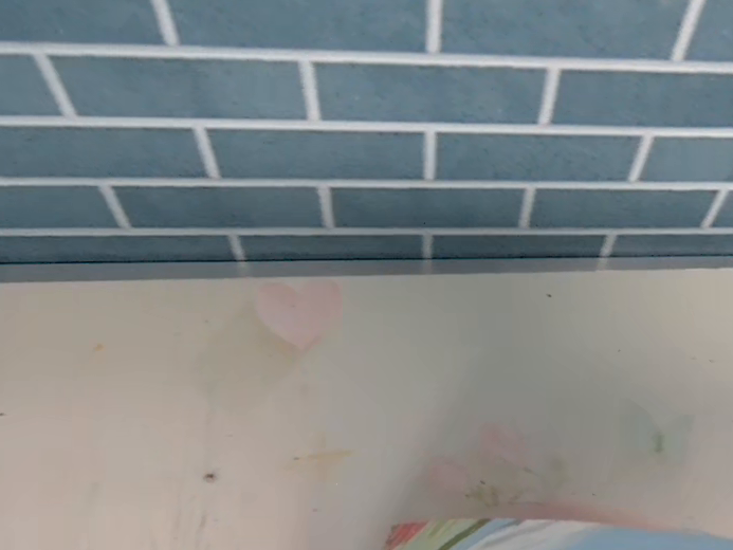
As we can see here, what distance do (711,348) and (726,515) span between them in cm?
10.4

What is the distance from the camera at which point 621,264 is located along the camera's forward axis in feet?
1.602

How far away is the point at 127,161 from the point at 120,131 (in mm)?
21

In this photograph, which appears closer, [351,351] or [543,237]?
[351,351]

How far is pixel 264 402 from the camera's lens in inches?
16.60

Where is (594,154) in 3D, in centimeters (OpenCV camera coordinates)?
(13.8, -6.4, 42.3)

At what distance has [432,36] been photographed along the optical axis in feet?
1.212

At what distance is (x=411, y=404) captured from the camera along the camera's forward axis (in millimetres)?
414

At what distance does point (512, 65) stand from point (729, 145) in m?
0.146

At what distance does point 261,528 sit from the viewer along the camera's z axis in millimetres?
378

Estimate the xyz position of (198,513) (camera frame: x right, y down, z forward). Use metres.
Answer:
(-0.087, 0.121, 0.387)

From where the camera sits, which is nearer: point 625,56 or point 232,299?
point 625,56

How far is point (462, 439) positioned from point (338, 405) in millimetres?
74

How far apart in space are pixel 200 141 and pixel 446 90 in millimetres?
139

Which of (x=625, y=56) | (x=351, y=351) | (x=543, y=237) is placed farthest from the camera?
(x=543, y=237)

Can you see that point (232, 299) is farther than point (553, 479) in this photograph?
Yes

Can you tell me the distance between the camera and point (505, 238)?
0.484 m

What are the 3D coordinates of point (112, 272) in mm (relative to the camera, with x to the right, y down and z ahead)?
(-156, 4, 495)

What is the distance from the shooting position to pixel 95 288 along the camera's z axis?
18.66 inches

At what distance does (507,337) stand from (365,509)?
0.436ft

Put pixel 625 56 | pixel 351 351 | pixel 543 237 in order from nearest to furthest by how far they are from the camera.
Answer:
pixel 625 56 → pixel 351 351 → pixel 543 237

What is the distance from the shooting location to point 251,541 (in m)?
0.376

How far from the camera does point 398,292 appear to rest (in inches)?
18.10
